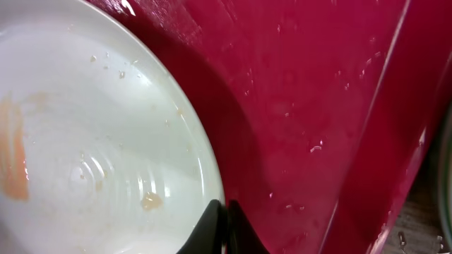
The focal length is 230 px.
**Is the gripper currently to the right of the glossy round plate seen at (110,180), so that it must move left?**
yep

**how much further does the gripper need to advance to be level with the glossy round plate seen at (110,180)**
approx. 2.0 cm

